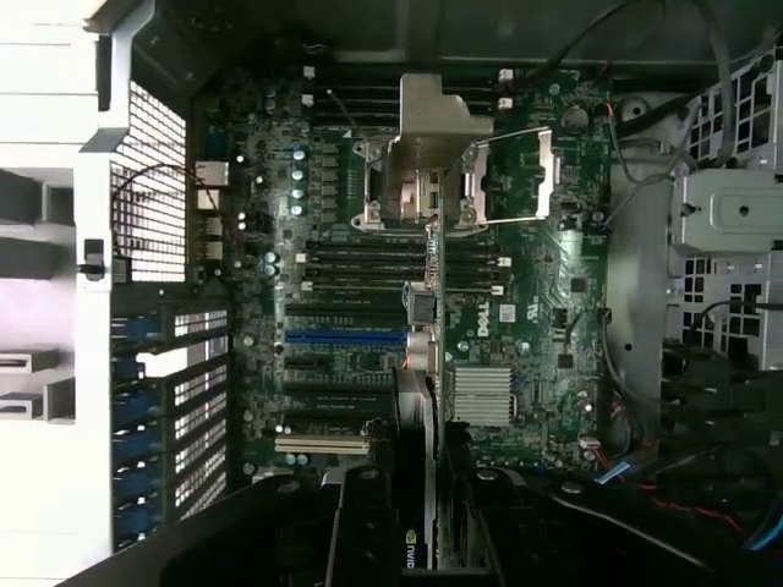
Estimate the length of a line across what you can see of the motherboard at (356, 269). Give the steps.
Actual span: about 30.0 cm
Endpoints: (208, 274), (605, 261)
Apparent span = sqrt((605 - 208)^2 + (274 - 261)^2) = 397 px
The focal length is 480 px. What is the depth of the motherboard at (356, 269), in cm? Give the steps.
Depth = focal length * actual span / apparent span = 480 * 30.0 / 397 = 36.3 cm
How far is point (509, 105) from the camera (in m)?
0.345
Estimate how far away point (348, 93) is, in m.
0.363
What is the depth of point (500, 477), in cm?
10.8
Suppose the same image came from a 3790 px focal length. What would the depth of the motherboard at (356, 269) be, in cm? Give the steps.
Depth = focal length * actual span / apparent span = 3790 * 30.0 / 397 = 286.4 cm
